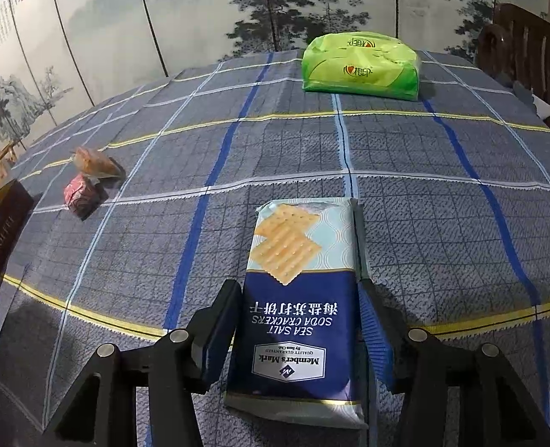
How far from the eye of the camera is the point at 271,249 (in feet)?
0.431

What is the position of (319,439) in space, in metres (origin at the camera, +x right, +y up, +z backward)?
(0.017, -0.094, -0.083)

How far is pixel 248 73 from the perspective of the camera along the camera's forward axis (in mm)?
368

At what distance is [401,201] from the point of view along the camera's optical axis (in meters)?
0.155

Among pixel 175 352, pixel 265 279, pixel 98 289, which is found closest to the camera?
pixel 175 352

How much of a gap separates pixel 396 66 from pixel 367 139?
108 millimetres

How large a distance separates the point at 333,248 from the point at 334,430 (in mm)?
88

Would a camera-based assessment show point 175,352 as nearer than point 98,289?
Yes

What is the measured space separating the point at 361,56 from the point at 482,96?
0.190 meters

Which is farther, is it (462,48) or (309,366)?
(462,48)

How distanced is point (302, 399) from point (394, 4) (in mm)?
1152

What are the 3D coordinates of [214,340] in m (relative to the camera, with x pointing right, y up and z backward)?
(-0.021, -0.039, -0.080)

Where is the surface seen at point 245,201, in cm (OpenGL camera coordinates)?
(-2.0, 1.5, -18.0)

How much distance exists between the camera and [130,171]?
0.242 metres

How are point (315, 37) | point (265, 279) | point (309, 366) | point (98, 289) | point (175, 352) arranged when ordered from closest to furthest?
point (175, 352), point (309, 366), point (265, 279), point (98, 289), point (315, 37)

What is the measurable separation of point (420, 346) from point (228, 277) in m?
0.105

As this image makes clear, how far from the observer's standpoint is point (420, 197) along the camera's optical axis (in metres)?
0.154

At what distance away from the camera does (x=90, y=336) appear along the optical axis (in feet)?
0.426

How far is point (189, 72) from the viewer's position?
45.5cm

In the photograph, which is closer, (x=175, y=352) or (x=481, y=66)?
(x=175, y=352)

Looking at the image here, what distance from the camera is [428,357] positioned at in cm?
6.2

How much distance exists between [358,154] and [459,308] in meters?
0.135

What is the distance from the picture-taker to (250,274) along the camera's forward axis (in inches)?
4.87
